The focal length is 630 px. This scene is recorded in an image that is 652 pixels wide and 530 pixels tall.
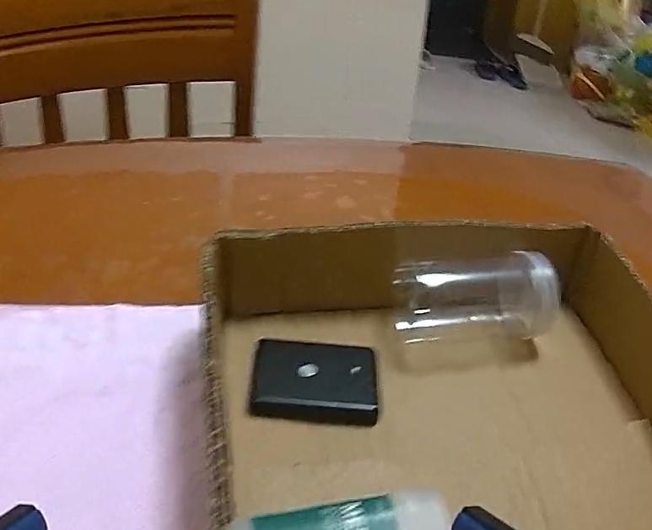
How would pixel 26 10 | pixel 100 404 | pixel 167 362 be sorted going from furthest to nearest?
1. pixel 26 10
2. pixel 167 362
3. pixel 100 404

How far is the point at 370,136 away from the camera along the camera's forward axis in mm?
2256

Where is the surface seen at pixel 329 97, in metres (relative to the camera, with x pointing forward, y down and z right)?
(2.128, -0.580, 0.020)

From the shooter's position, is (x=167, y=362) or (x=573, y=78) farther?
(x=573, y=78)

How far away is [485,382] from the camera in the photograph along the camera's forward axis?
1.147 feet

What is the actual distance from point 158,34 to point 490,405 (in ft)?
2.033

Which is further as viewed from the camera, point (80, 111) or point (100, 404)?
point (80, 111)

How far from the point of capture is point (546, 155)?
654mm

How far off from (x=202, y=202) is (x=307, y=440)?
0.836 ft

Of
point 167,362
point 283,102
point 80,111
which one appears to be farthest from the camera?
point 283,102

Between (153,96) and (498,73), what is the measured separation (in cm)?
212.5

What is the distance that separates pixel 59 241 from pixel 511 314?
32.1cm

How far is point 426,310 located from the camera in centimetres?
35.2

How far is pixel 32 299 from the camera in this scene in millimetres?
386

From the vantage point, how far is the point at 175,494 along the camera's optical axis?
282mm

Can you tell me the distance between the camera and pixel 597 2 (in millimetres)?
3249

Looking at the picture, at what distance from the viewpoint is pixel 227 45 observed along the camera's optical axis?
2.498 ft

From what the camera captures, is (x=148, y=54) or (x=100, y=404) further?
(x=148, y=54)

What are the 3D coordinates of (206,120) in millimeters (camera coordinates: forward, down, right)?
(2124, -510, -403)

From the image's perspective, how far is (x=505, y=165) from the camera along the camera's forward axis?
2.027 feet

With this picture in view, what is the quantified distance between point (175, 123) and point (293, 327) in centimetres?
52.4

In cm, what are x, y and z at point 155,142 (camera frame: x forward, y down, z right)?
(58.2, -12.1, -16.0)

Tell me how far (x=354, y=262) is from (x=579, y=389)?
156mm
